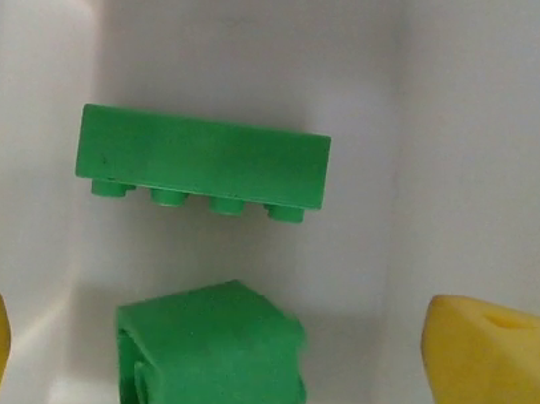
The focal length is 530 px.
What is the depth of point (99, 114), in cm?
13.3
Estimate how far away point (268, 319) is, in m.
0.133
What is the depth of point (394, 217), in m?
0.162
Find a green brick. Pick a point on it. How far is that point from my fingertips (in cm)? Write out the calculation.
Where the fingertips would meet: at (215, 320), depth ≈ 9.4 cm
Green brick: at (209, 356), depth ≈ 12.2 cm
Ahead = object depth − fingertip depth = 12.2 − 9.4 = 2.8 cm
Right of the fingertips ≈ -0.1 cm
Down from the fingertips ≈ 1.9 cm
Distance = √(ahead² + right² + down²) = √(2.8² + (-0.1)² + 1.9²) = 3.4 cm
